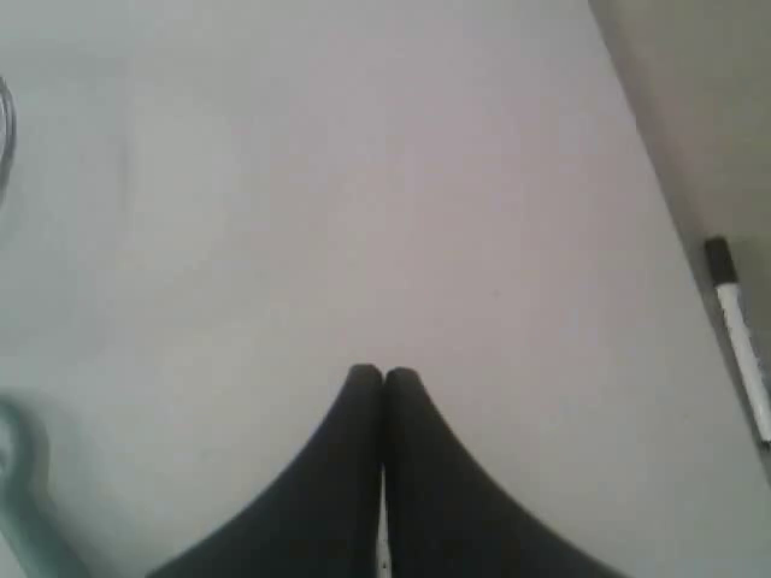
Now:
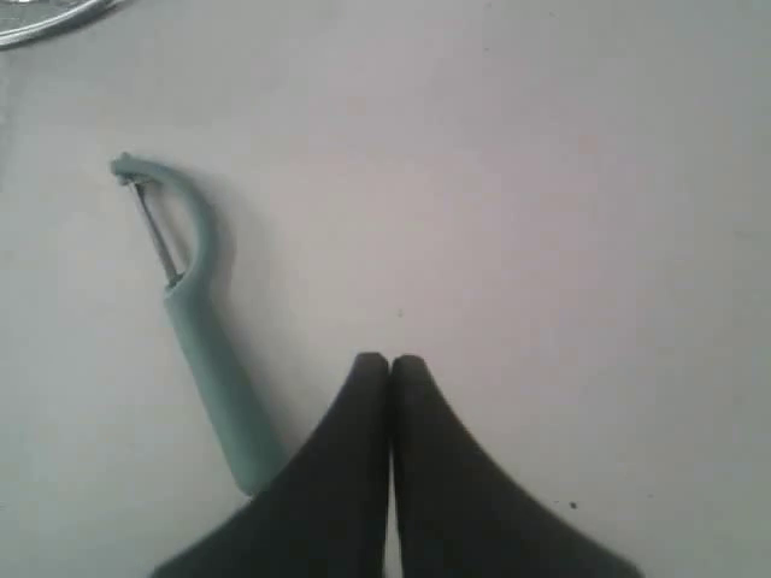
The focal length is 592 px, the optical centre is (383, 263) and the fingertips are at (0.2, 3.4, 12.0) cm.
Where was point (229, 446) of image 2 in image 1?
out of view
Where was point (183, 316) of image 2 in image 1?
[5, 513]
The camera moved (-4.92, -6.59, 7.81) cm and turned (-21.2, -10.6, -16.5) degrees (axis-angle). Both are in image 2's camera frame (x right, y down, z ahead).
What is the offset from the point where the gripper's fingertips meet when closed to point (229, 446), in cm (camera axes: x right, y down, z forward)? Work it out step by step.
Match in image 1: out of view, so can't triangulate
Depth ≈ 25.3 cm
Right of the camera = (x - centre x) · depth / focal length = (229 - 383) · 25.3 / 592 = -6.6 cm
Down from the camera = (y - centre y) · depth / focal length = (446 - 263) · 25.3 / 592 = 7.8 cm
Offset = (right, down, depth) - fingertips = (-6.6, 7.8, 25.3) - (0.2, 3.4, 12.0) = (-6.8, 4.4, 13.3) cm
Between the fingers? no
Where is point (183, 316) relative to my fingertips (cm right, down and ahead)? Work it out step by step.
Match in image 1: (5, 513)
Lens distortion: small
Corrected for the turn = (5, 513) rotated by (21.2, 10.6, 16.5) degrees = (140, 187)
Shift in y = 187 - 316 = -129 px
Pixels from centre = 187 - 263 = -76 px
Depth = (focal length · move down - pixels from centre · move ahead) / shift = (592 · (-6.59) - (-76) · 7.81) / (-129) = (-3901.28 - (-593.56)) / (-129) = -3307.72 / (-129) = 25.6 cm
Right of the camera = (x - centre x) · depth / focal length = (183 - 383) · 25.6 / 592 = -8.6 cm
Down from the camera = (y - centre y) · depth / focal length = (316 - 263) · 25.6 / 592 = 2.3 cm
Offset = (right, down, depth) - fingertips = (-8.6, 2.3, 25.6) - (0.2, 3.4, 12.0) = (-8.8, -1.1, 13.6) cm
Between the fingers? no
